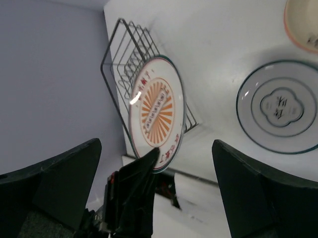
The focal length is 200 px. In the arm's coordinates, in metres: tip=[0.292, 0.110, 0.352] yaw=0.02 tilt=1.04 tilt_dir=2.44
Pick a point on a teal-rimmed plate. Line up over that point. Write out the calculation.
Teal-rimmed plate: pixel (281, 106)
Going straight down, the gripper lands at: (303, 98)
Error right in the picture: about -0.034 m
Error up in the picture: about -0.021 m
Picture right, in the arm's axes = (cos(yaw), sin(yaw)) = (cos(0.02), sin(0.02)) = (1.000, 0.020)
Picture up, in the arm's axes = (-sin(yaw), cos(yaw)) = (-0.020, 1.000)
Move = error right * picture right + error up * picture up = -0.034 * (1.000, 0.020) + (-0.021) * (-0.020, 1.000) = (-0.034, -0.022) m
New position = tip + move = (0.292, 0.110) + (-0.034, -0.022) = (0.258, 0.088) m
Distance to move = sqrt((-0.034)^2 + (-0.022)^2) = 0.040 m
Lined up before the move (within 0.02 m)? 0.040 >= 0.02, so no
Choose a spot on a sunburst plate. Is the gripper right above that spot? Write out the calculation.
Sunburst plate: pixel (156, 111)
Going straight down, the gripper lands at: (303, 98)
Error right in the picture: about -0.121 m
Error up in the picture: about -0.014 m
Picture right, in the arm's axes = (cos(yaw), sin(yaw)) = (cos(0.02), sin(0.02)) = (1.000, 0.020)
Picture up, in the arm's axes = (-sin(yaw), cos(yaw)) = (-0.020, 1.000)
Move = error right * picture right + error up * picture up = -0.121 * (1.000, 0.020) + (-0.014) * (-0.020, 1.000) = (-0.121, -0.016) m
New position = tip + move = (0.292, 0.110) + (-0.121, -0.016) = (0.171, 0.094) m
Distance to move = sqrt((-0.121)^2 + (-0.016)^2) = 0.122 m
Lined up (within 0.02 m)? 0.122 >= 0.02, so no
